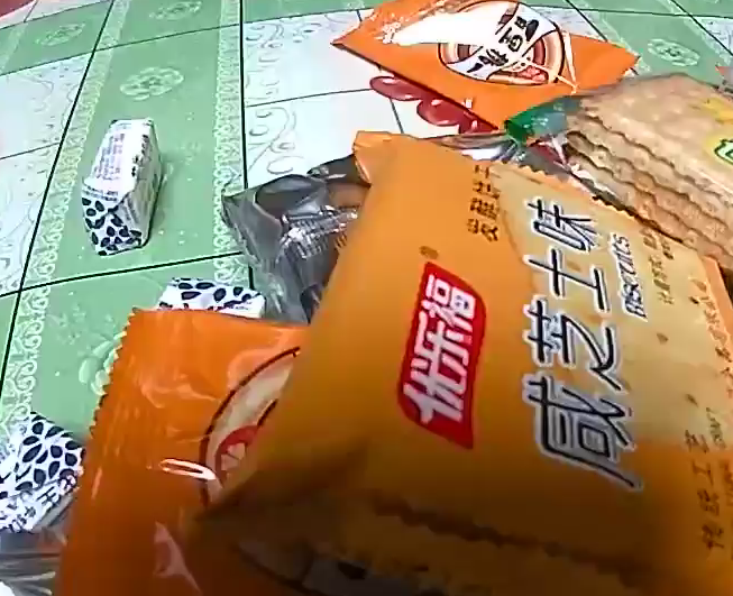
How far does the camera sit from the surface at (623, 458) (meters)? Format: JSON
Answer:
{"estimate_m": 0.082}
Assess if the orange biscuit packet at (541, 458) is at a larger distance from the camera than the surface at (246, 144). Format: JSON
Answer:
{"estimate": false}
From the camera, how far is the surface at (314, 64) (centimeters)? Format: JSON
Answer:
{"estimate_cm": 23.4}
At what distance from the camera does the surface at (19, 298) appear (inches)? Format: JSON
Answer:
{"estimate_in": 6.4}
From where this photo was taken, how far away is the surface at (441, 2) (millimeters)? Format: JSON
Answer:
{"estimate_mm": 234}
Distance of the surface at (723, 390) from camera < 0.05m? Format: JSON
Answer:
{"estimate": false}
